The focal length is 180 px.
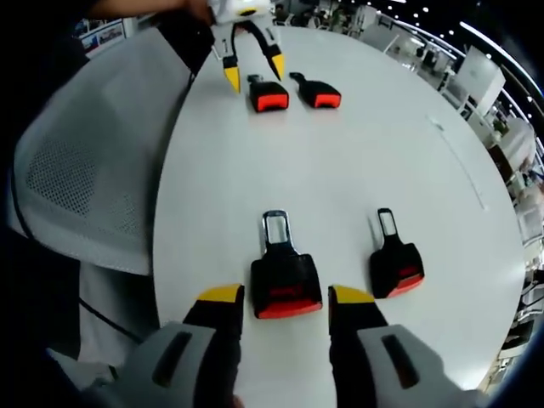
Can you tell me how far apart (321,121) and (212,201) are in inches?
7.25

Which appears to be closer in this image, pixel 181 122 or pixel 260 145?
pixel 260 145

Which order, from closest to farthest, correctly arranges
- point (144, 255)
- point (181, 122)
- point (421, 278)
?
point (421, 278)
point (144, 255)
point (181, 122)

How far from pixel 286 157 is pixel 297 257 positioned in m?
0.115

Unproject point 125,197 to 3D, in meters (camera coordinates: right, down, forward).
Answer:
(-0.162, -0.011, 0.140)

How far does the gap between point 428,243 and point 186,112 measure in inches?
15.35

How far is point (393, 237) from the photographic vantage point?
0.144m

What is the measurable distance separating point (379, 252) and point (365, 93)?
1.139 feet

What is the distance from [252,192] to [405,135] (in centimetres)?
28.7

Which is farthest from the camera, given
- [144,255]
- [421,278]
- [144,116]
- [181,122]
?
[181,122]

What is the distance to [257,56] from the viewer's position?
37.1cm

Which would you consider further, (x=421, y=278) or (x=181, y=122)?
(x=181, y=122)

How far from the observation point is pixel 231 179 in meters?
0.178

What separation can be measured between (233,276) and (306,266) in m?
0.061

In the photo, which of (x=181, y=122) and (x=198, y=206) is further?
(x=181, y=122)

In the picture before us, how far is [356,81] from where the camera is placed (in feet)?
1.078

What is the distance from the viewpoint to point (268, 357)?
0.108m

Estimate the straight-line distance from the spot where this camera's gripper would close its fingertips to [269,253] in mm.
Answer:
31

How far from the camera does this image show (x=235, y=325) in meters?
0.070

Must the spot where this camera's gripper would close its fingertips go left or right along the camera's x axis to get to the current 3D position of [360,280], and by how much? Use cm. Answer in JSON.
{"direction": "right", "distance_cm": 7.0}

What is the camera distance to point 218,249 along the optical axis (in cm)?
14.7

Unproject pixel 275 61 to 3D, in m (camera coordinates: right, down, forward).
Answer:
(-0.003, -0.228, 0.211)

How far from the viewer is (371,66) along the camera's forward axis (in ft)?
1.437

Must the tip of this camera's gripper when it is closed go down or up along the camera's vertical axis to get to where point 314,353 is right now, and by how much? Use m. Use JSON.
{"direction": "down", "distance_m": 0.058}

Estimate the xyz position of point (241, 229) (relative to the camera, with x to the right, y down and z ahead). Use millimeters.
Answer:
(-32, 19, 156)

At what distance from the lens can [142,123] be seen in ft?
0.574

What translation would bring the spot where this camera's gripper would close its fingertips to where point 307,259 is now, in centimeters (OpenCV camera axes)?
(1.7, -2.5, 0.0)
